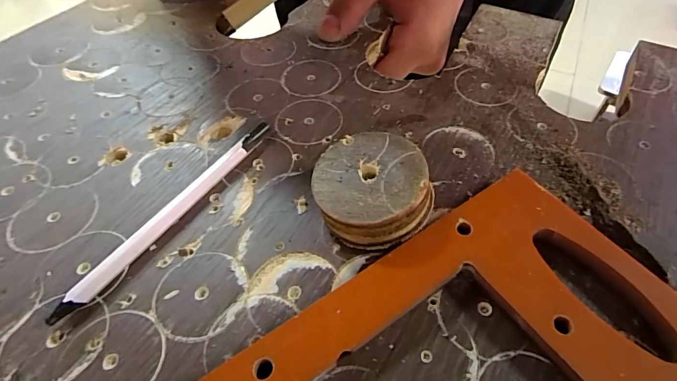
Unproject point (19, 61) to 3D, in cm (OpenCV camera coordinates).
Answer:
(-19.4, -7.9, 25.5)

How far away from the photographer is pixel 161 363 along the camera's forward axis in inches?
5.33

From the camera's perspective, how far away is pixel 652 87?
0.668 ft

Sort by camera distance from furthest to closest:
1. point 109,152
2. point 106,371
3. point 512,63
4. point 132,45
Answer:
point 132,45 > point 512,63 > point 109,152 > point 106,371

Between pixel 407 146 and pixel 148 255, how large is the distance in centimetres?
11.3

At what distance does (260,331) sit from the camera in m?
0.139

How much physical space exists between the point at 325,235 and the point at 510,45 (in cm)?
17.6

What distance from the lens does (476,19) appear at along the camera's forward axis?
257 millimetres

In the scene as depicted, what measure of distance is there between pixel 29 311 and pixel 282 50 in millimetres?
182

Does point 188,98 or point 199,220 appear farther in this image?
point 188,98

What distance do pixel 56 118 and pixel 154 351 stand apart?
0.494 feet

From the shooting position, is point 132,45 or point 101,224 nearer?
point 101,224

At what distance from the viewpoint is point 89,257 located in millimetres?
164

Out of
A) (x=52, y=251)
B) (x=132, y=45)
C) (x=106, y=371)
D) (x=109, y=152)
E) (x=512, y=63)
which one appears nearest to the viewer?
(x=106, y=371)

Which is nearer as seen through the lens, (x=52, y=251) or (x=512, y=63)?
(x=52, y=251)

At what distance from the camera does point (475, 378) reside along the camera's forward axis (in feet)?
0.402

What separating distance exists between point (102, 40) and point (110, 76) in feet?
0.154

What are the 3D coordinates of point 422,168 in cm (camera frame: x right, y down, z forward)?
(3.3, -0.9, 14.8)

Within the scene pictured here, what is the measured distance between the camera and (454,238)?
0.472 feet

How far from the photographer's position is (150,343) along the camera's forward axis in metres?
0.140

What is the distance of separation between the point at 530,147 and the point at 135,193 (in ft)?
0.613

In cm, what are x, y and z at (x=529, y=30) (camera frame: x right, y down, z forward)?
(12.8, -10.6, 24.6)

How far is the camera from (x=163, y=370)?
0.134 m
